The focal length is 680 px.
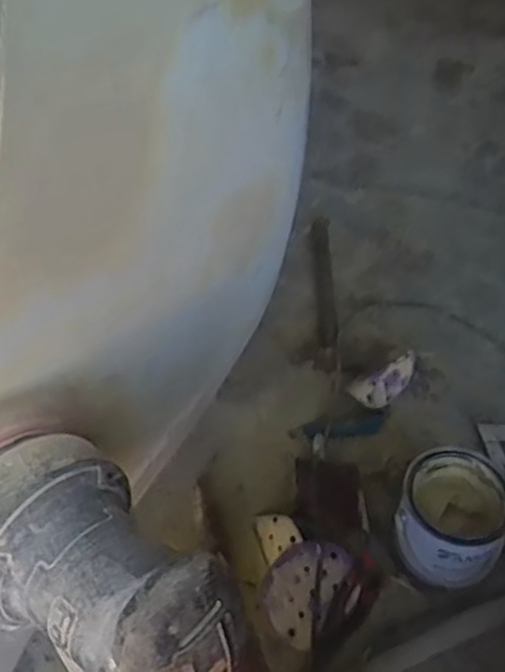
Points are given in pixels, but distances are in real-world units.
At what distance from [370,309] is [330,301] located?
77 mm

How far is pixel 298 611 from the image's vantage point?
860 millimetres

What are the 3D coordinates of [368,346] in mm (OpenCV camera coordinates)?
(218, 20, 1266)

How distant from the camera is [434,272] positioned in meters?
1.320

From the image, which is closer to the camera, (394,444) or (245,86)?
(245,86)

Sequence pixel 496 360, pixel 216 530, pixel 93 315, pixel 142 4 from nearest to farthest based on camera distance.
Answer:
pixel 142 4 → pixel 93 315 → pixel 216 530 → pixel 496 360

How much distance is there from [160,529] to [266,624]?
236mm

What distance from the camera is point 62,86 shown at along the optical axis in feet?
1.093

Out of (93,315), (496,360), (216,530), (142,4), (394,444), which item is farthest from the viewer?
(496,360)

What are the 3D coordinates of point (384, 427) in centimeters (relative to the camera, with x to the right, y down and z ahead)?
(21.7, 15.1, 109.9)

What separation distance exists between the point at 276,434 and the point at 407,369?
0.250 metres

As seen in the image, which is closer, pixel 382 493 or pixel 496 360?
pixel 382 493

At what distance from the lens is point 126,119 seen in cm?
37.4

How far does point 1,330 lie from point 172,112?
15.5cm

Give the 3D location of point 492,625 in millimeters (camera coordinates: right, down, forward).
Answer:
(330, 399, 889)

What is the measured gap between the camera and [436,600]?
2.963ft

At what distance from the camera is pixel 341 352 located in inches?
48.11

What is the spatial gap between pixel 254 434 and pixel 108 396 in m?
0.658

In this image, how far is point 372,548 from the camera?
957 mm

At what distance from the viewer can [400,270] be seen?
1.479 metres

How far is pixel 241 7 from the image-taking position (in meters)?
0.420

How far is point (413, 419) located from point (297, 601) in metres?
0.382

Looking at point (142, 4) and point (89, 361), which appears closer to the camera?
point (142, 4)
